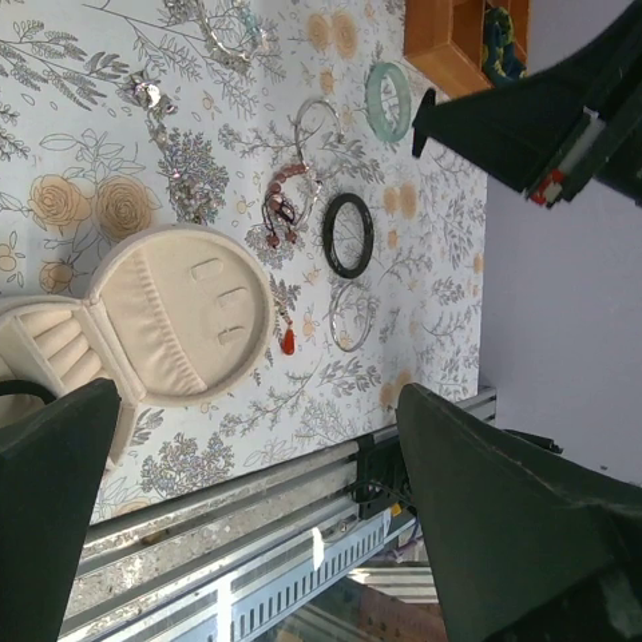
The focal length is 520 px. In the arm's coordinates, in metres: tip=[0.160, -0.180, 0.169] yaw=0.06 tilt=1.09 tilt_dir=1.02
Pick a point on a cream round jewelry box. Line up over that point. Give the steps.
Cream round jewelry box: at (173, 320)
Where the gripper would land: (46, 358)
Offset right in the image: about 0.070 m
Offset up in the image: about 0.015 m
Image right, in the arm's axes = (cos(yaw), sin(yaw)) = (cos(0.06), sin(0.06)) = (0.998, 0.060)
Image up, in the arm's axes = (-sin(yaw), cos(yaw)) = (-0.060, 0.998)
Move = offset right * image right + offset up * image up = 0.070 * (0.998, 0.060) + 0.015 * (-0.060, 0.998) = (0.069, 0.019) m
New position = tip + move = (0.160, -0.180) + (0.069, 0.019) = (0.229, -0.161) m
Distance to move = sqrt(0.069^2 + 0.019^2) = 0.072 m
Lined up before moving (within 0.02 m)? 0.072 >= 0.02, so no
